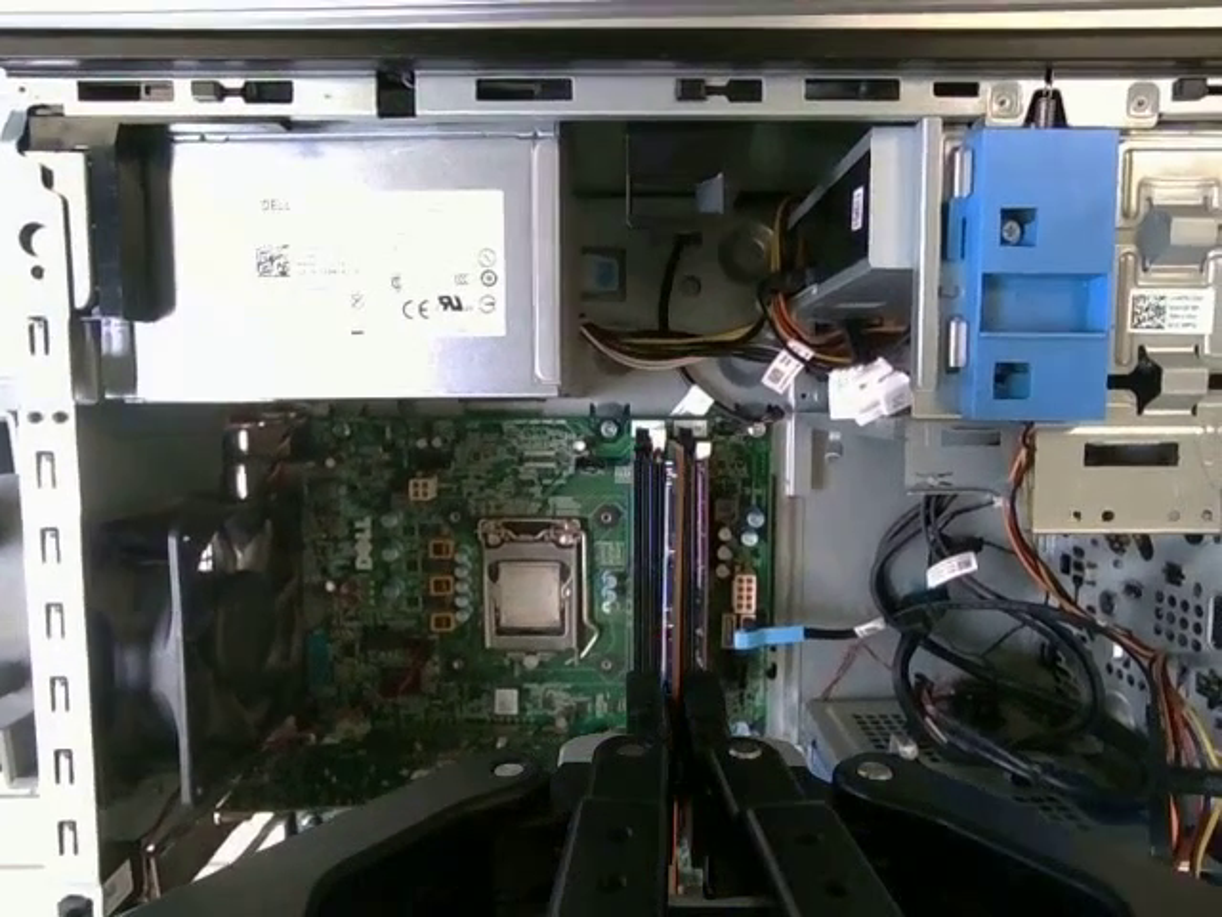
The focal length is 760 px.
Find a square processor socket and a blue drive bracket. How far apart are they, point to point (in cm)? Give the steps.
Square processor socket: at (531, 554), depth ≈ 37.1 cm
Blue drive bracket: at (1028, 272), depth ≈ 21.1 cm
Difference in the image plane ≈ 18.5 cm
Depth difference = 37.1 - 21.1 = 16.0 cm
Straight-line distance = sqrt(difference in the image plane^2 + depth difference^2) = sqrt(18.5^2 + 16.0^2) = 24.5 cm
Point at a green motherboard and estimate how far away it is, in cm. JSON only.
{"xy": [468, 535], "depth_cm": 37.5}
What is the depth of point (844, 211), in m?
0.247
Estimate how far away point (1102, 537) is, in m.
0.349
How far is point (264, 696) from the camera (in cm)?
29.4
